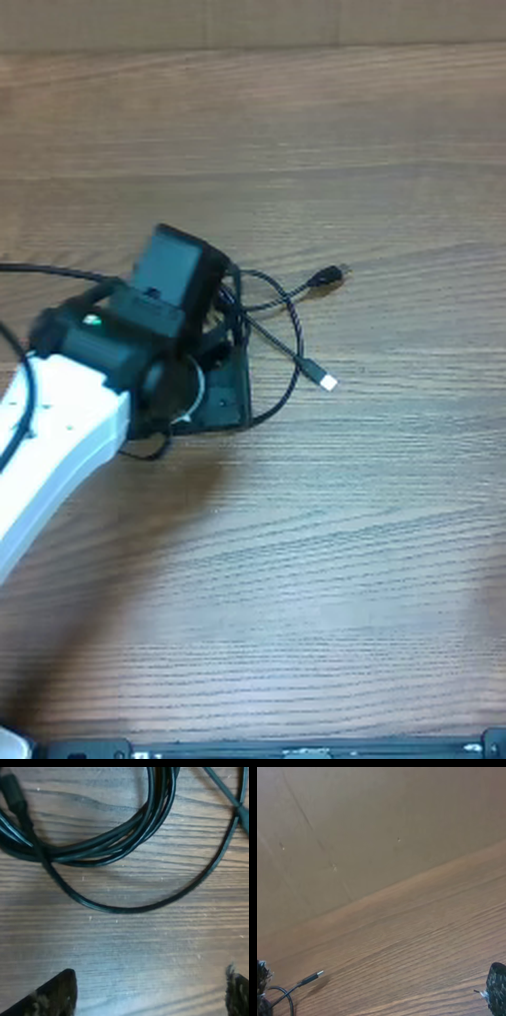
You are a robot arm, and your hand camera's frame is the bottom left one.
The gap from the gripper tips to the loose coil at (102, 842) is around 10 cm.
